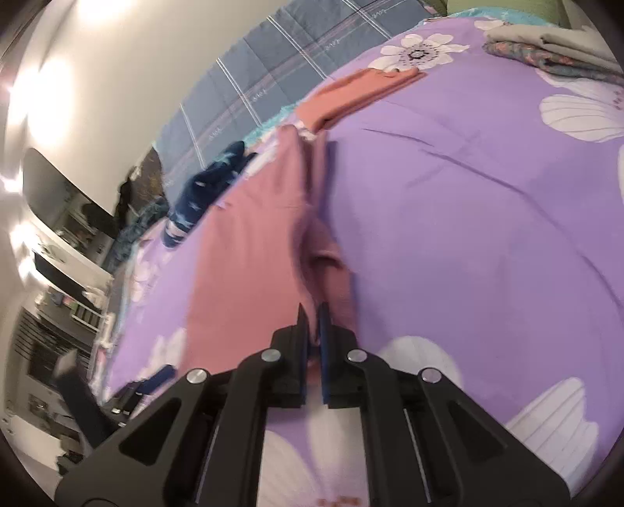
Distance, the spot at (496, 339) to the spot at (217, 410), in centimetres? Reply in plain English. Roughly 11.5cm.
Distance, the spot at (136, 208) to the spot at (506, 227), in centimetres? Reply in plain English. Roughly 173.1cm.
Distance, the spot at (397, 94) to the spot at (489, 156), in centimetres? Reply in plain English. Roughly 19.3cm.
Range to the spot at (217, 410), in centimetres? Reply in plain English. Close to 6.1cm.
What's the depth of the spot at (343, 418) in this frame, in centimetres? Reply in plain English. Somewhere near 10.4cm.
